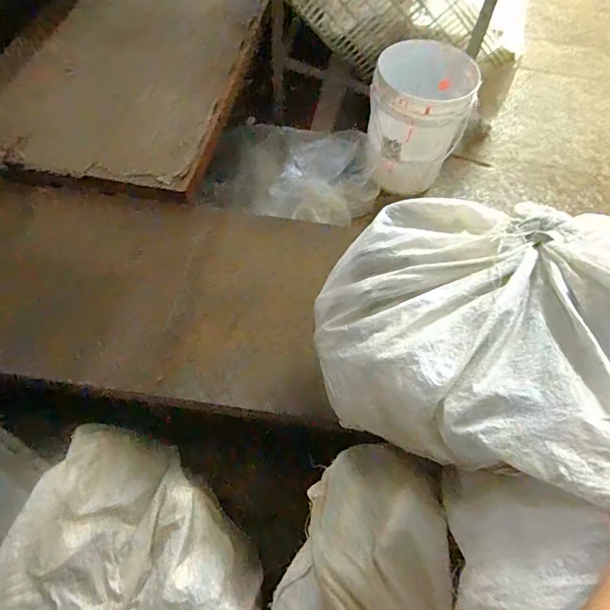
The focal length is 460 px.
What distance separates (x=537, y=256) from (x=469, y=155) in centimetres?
121.9

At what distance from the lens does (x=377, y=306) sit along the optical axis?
2.295 feet

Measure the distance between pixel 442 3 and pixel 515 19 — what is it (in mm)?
281

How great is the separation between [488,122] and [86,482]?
6.024 feet

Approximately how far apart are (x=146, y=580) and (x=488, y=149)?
1.740m

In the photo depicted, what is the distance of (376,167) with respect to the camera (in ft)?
4.835

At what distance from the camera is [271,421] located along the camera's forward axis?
0.856 metres

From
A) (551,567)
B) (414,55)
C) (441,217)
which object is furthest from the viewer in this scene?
(414,55)

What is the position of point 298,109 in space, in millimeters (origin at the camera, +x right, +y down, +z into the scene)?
(-27, -771, 1799)

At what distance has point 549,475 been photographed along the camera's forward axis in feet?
1.554

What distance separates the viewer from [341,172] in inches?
59.86

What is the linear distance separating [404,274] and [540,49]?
1932 mm

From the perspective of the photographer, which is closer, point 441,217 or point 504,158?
point 441,217

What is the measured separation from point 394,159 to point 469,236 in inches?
33.05

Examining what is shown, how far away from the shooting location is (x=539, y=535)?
1.569ft

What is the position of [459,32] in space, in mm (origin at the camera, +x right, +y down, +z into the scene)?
(481, -847, 1417)

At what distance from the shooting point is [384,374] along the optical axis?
632 millimetres

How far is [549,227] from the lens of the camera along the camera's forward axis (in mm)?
661

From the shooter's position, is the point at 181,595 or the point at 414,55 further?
the point at 414,55

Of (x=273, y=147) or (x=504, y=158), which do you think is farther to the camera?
(x=504, y=158)

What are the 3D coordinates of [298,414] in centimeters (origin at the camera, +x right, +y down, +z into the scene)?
(-1.2, 20.4, 85.0)

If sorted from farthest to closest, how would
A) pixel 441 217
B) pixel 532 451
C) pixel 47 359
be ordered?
pixel 47 359, pixel 441 217, pixel 532 451

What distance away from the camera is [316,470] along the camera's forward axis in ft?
2.694
